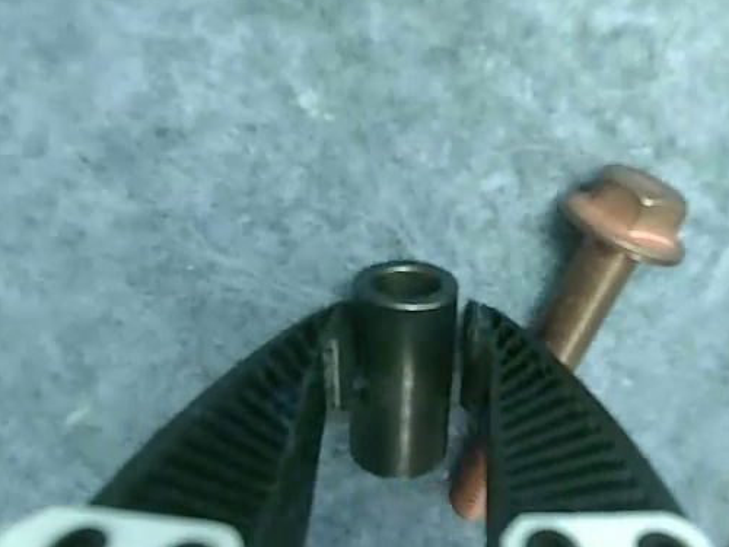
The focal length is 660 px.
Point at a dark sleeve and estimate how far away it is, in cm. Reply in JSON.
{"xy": [400, 375], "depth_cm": 10.7}
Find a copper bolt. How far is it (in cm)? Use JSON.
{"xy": [601, 267], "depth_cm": 10.6}
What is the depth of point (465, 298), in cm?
12.0
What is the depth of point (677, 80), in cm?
10.8
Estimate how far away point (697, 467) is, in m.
0.131
